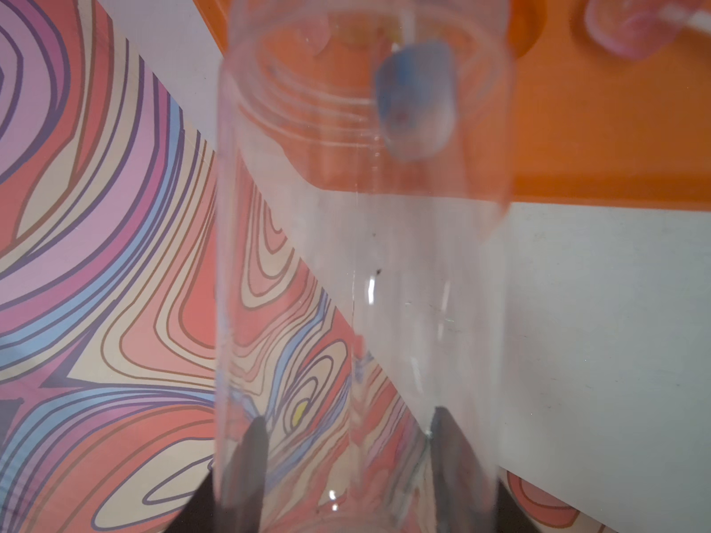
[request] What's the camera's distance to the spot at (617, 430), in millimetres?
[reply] ~232 millimetres
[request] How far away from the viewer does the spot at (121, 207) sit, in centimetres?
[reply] ~30 centimetres
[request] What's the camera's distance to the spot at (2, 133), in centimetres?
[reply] ~25 centimetres
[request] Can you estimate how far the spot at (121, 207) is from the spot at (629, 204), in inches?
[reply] ~16 inches
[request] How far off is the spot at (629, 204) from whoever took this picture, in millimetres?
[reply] ~115 millimetres
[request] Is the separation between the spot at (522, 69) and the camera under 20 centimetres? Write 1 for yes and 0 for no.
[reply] 1
